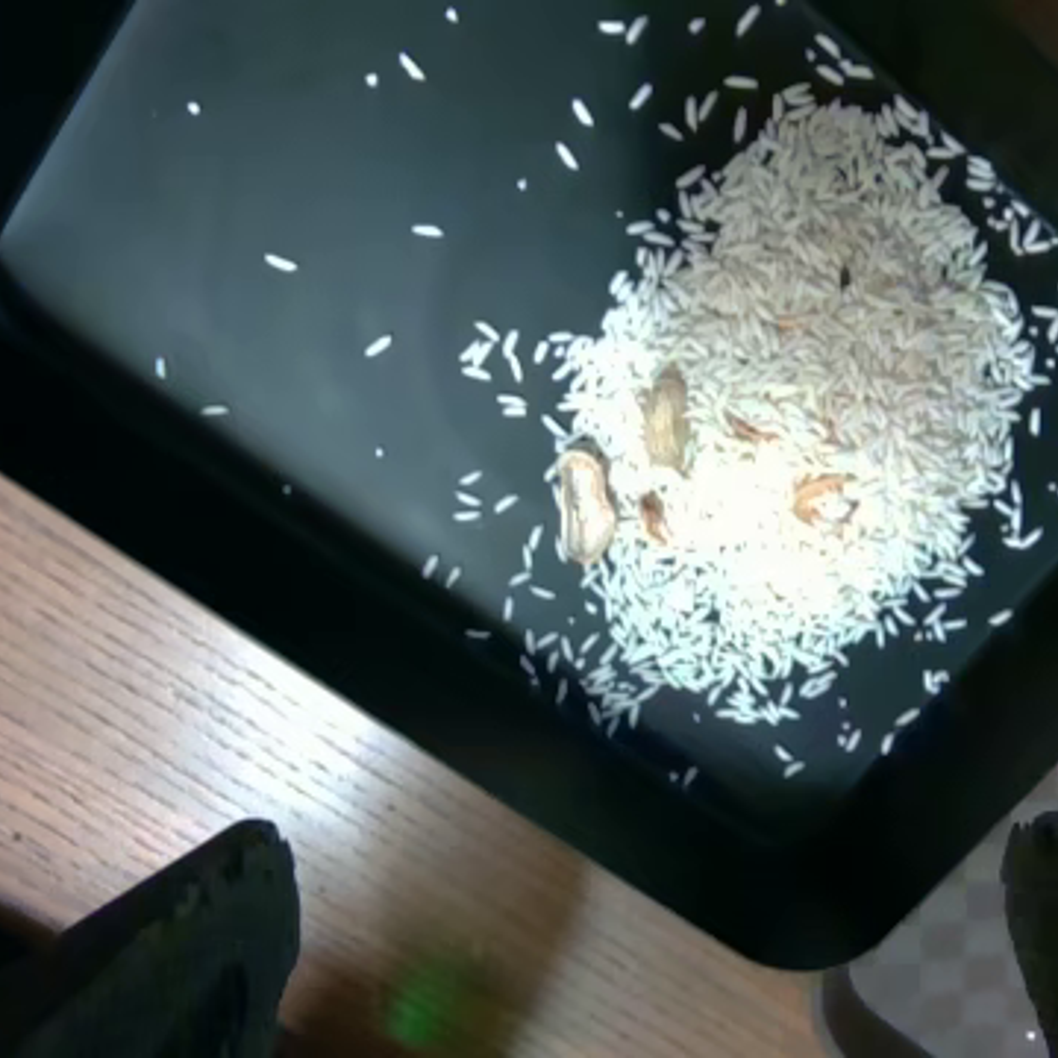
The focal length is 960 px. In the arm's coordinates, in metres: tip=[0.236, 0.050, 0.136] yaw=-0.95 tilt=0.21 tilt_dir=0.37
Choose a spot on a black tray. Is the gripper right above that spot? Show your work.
Black tray: at (1, 312)
Spot straight below the gripper: (612, 520)
Error right in the picture ≈ -0.140 m
Error up in the picture ≈ 0.048 m
Picture right, in the arm's axes = (cos(yaw), sin(yaw)) = (cos(-0.95), sin(-0.95)) = (0.582, -0.813)
Picture up, in the arm's axes = (-sin(yaw), cos(yaw)) = (0.813, 0.582)
Move = error right × picture right + error up × picture up = -0.140 × (0.582, -0.813) + 0.048 × (0.813, 0.582) = (-0.042, 0.142) m
New position = tip + move = (0.236, 0.050) + (-0.042, 0.142) = (0.194, 0.192) m
Length of the move = √((-0.042)² + 0.142²) = 0.148 m
Lined up (within 0.02 m)? 0.148 ≥ 0.02, so no
